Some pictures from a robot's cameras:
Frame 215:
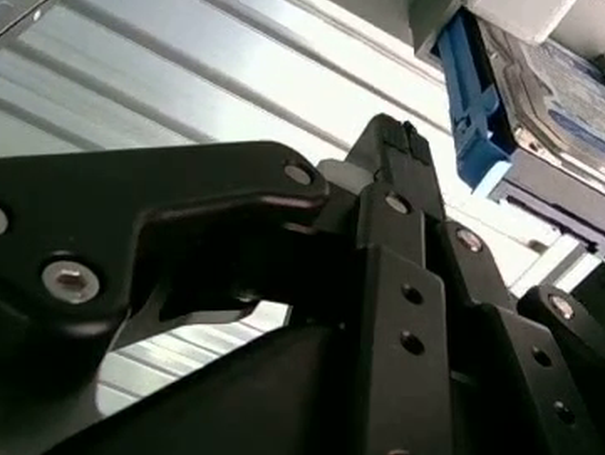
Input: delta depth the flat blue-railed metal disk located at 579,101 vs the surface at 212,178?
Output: Roughly 15.8 cm.
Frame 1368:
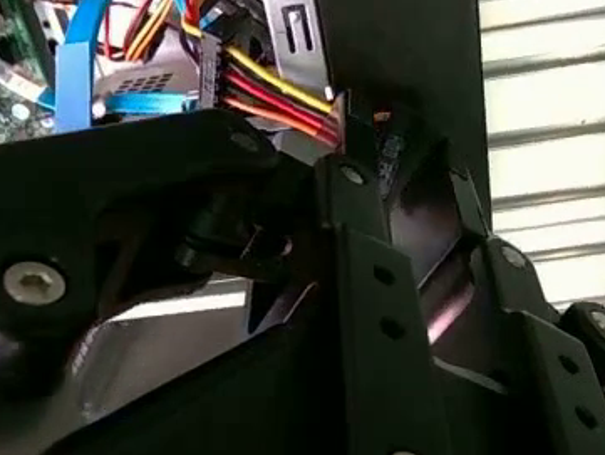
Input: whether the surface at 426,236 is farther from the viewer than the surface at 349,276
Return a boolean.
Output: True
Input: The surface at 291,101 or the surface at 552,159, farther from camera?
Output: The surface at 552,159.
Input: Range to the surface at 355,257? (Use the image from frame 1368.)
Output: Roughly 9.3 cm.
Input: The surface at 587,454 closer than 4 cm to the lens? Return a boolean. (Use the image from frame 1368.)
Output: False
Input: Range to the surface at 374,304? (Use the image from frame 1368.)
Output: Roughly 8.6 cm.
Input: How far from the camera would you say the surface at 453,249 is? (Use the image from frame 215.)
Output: Roughly 12.0 cm.
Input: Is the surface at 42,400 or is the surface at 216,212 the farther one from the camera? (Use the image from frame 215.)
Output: The surface at 216,212.
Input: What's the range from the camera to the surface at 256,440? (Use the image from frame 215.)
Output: Roughly 7.2 cm.
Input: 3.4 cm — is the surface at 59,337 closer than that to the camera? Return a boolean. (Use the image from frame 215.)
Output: False
